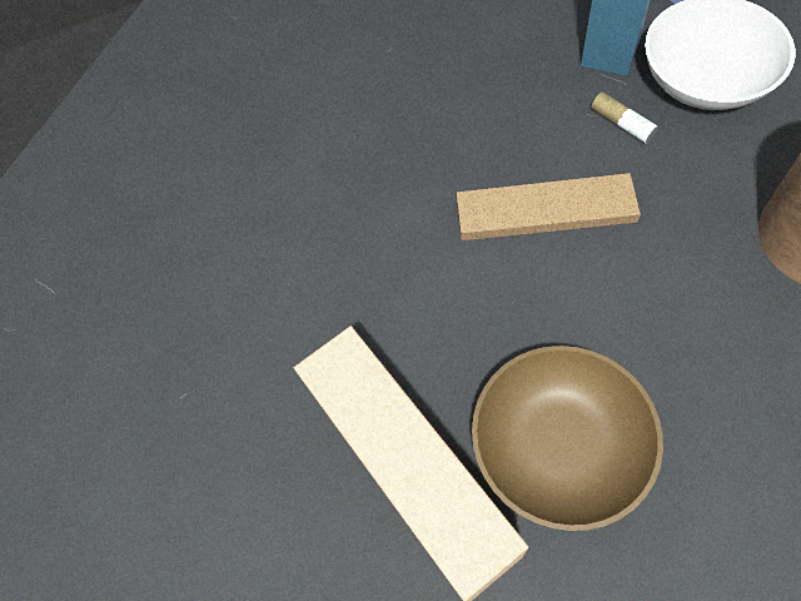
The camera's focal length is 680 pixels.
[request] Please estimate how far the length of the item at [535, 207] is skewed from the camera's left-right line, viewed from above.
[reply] 3 deg.
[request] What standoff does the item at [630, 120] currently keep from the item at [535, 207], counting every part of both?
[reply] 3.3 centimetres.
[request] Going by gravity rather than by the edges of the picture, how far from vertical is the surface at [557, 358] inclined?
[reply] 30 deg.
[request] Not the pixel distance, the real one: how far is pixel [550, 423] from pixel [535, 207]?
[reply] 15.4 centimetres.
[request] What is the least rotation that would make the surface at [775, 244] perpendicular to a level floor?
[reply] 1 deg.
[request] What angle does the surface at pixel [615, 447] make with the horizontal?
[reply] 24 deg.
